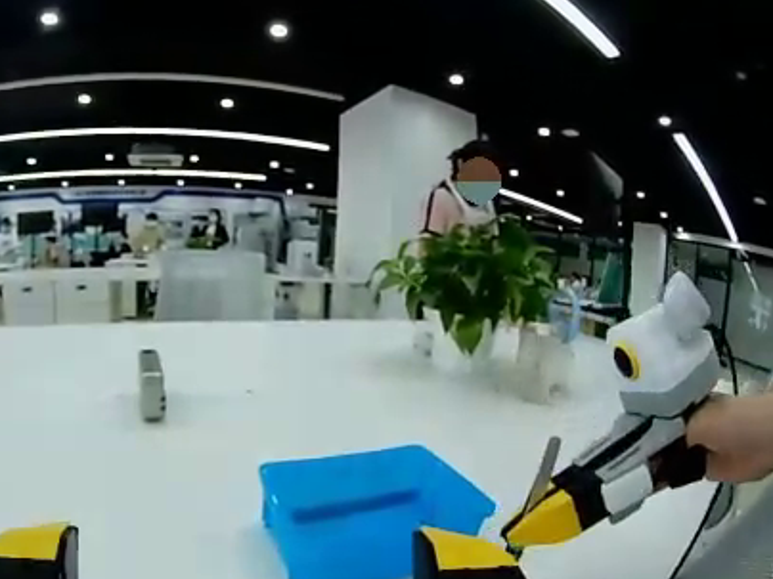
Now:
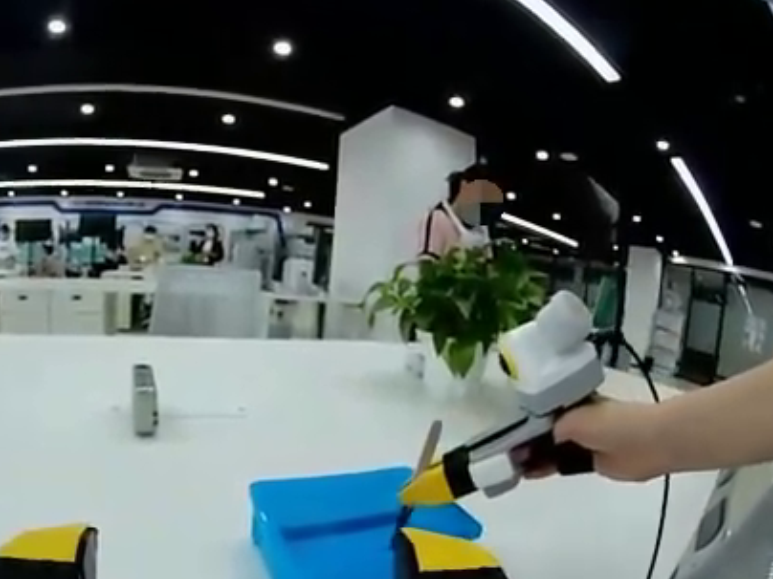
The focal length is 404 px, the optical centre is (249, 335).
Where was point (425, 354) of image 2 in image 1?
[433, 332]
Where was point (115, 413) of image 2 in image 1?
[121, 401]
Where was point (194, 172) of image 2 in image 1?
[194, 158]
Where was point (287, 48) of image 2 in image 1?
[284, 31]
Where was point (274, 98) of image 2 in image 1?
[273, 81]
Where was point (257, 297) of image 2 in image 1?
[262, 279]
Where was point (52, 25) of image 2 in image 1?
[45, 18]
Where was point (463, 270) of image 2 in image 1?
[469, 246]
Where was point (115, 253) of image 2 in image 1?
[118, 241]
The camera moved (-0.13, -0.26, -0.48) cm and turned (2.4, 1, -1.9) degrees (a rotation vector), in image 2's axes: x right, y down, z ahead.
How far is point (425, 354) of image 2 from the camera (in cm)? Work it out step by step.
In image 1: (433, 332)
Lens distortion: too large to triangulate
Depth by eye ~ 99.4 cm
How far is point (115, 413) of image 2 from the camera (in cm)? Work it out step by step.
In image 1: (121, 401)
Lens distortion: small
With the camera's turn undone = (121, 401) rotated by (-2.4, -1, 1.9) degrees = (110, 414)
Disparity in x = 110 - 115 = -5 px, too small to triangulate
Depth by eye ~ 57.7 cm
